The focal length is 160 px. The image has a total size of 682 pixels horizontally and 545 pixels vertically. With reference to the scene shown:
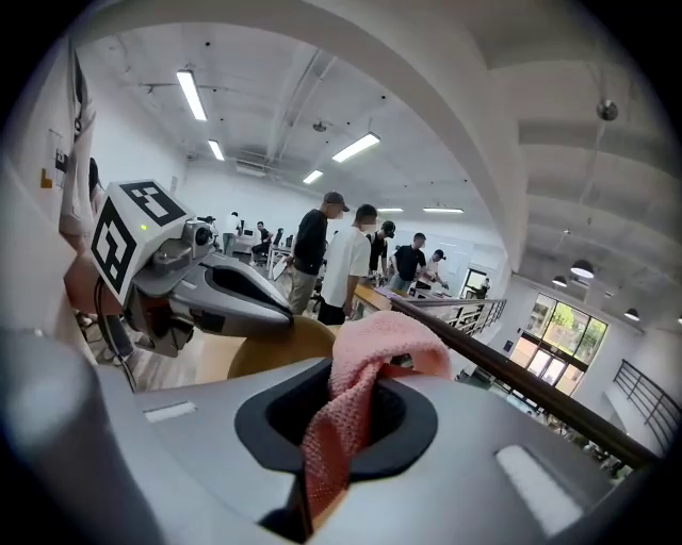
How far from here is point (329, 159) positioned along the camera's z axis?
445.1 cm

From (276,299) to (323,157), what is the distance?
5715mm

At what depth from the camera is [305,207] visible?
19.402ft

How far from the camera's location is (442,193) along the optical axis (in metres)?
4.411

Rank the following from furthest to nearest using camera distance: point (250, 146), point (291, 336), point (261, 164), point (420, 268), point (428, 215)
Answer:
1. point (428, 215)
2. point (261, 164)
3. point (250, 146)
4. point (420, 268)
5. point (291, 336)

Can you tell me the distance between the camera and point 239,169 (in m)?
4.432

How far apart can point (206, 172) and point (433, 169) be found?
727.2cm

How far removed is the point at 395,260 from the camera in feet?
9.541

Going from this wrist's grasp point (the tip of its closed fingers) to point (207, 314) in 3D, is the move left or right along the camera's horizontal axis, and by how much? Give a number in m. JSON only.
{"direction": "left", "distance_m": 0.093}

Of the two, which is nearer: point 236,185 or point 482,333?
point 482,333

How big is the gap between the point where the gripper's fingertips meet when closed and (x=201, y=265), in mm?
141

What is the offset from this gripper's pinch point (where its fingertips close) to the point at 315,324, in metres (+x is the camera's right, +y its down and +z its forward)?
(-0.015, -0.009, 0.042)

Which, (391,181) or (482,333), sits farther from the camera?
(391,181)

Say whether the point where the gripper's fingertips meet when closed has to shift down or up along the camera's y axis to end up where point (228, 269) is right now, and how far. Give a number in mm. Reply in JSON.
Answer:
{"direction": "up", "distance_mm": 61}

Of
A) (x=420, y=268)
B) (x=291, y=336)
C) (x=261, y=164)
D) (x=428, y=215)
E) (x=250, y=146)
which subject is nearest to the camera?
(x=291, y=336)

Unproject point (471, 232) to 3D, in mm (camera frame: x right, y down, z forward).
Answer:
(4295, -1469, 4286)

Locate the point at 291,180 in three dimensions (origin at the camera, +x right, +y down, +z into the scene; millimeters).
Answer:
(-1778, -3624, 5343)

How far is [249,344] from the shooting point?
0.142 m

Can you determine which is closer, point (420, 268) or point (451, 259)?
point (420, 268)

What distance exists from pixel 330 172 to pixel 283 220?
8.604 ft

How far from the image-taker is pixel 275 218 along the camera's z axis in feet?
18.412

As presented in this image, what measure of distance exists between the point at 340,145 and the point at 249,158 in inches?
124.03

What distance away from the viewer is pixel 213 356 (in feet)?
1.649

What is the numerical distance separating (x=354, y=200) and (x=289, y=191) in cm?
261.6

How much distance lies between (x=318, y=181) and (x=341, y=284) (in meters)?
5.746

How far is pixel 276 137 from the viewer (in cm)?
324.4

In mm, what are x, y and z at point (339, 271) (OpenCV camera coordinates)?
(1, -48, 1365)
